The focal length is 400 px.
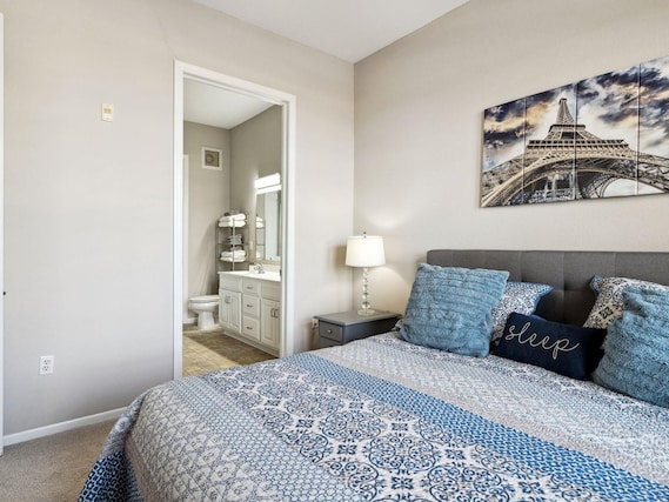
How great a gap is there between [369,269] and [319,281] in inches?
18.1

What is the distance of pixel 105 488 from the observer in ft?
4.68

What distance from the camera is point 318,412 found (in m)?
1.27

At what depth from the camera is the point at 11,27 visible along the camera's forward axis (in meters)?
2.17

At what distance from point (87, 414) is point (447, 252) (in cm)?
250

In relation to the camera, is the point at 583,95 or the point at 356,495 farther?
the point at 583,95

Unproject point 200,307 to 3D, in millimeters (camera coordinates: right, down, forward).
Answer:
(-1640, 691, 4947)

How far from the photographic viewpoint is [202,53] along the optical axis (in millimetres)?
2816

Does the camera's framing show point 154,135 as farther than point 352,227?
No

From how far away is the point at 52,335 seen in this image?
7.60 ft

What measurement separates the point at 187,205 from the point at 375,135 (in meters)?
2.90

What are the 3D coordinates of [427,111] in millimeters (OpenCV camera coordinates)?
(704, -1059, 3038)

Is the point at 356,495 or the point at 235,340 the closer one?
the point at 356,495

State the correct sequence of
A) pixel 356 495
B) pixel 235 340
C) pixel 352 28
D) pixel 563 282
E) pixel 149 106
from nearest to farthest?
pixel 356 495, pixel 563 282, pixel 149 106, pixel 352 28, pixel 235 340

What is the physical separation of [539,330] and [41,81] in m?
2.89

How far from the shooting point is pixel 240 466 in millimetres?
973

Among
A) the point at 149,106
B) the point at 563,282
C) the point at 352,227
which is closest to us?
the point at 563,282

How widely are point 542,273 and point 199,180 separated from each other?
4.41m

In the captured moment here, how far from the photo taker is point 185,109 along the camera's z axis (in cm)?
476

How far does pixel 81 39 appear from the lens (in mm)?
2363

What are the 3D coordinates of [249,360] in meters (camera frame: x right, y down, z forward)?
(-0.81, 1.04, 3.85)

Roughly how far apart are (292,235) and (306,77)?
134 centimetres

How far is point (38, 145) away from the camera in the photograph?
2.24 meters
